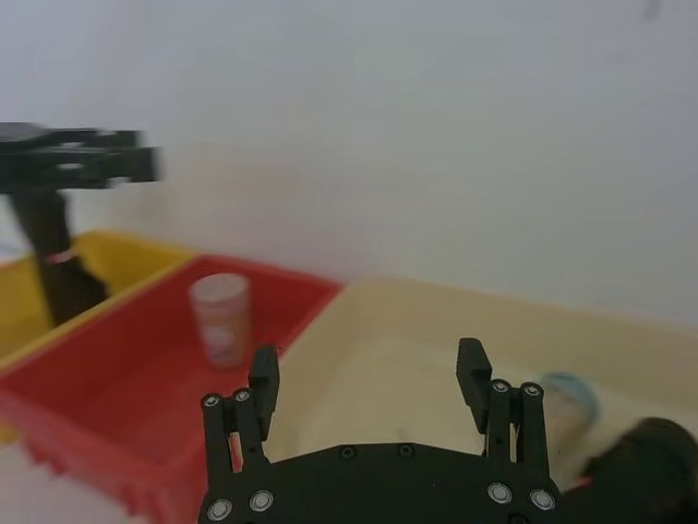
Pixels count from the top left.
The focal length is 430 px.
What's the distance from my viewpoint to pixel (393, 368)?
0.423 meters

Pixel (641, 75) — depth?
0.279 meters

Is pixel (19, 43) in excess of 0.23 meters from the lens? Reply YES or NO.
YES

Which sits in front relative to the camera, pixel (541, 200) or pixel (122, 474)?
Pixel (122, 474)

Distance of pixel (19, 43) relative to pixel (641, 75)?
0.629 meters

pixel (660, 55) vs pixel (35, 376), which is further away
Pixel (35, 376)

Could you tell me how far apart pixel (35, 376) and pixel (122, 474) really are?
0.145 meters

